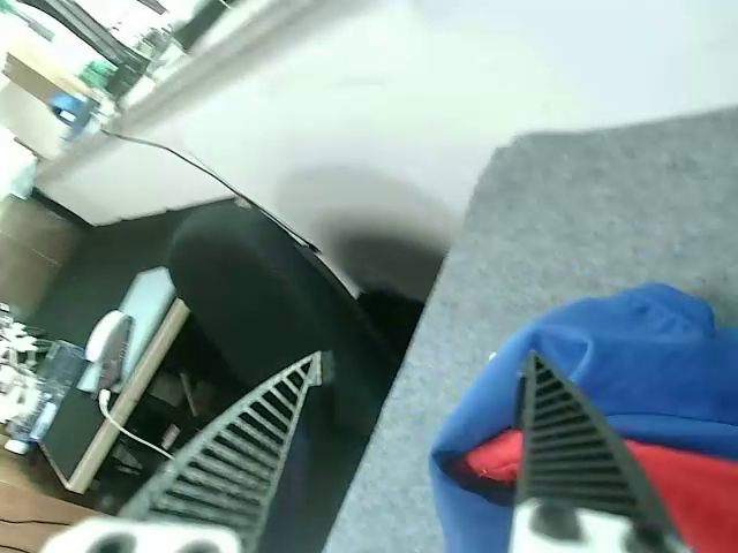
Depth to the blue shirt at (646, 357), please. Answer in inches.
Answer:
From the lens, the blue shirt at (646, 357) is about 9.3 inches away.
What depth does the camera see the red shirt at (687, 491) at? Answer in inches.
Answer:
The distance from the camera to the red shirt at (687, 491) comes out to 7.6 inches.
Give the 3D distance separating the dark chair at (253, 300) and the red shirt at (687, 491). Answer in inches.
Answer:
Taking depth into account, the dark chair at (253, 300) and the red shirt at (687, 491) are 24.7 inches apart.
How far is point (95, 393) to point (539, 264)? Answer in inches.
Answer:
The actual distance between point (95, 393) and point (539, 264) is close to 38.7 inches.
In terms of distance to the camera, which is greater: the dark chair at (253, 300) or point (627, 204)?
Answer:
Of the dark chair at (253, 300) and point (627, 204), the one farther from the camera is the dark chair at (253, 300).
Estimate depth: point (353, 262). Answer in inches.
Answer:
Looking through the camera, point (353, 262) is about 40.1 inches away.
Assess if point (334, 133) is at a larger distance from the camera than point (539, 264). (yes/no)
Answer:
yes
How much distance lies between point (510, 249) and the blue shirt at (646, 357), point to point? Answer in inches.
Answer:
Measured point to point, point (510, 249) and the blue shirt at (646, 357) are 10.5 inches apart.
